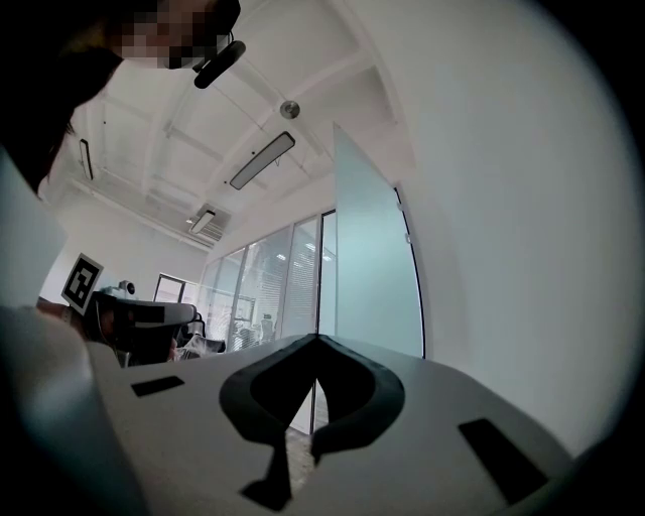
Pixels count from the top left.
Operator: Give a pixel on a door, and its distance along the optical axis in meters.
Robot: (x=373, y=273), 0.5 m
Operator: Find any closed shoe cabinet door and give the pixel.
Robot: Closed shoe cabinet door not found.
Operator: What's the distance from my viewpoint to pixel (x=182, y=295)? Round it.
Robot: 3.5 m.
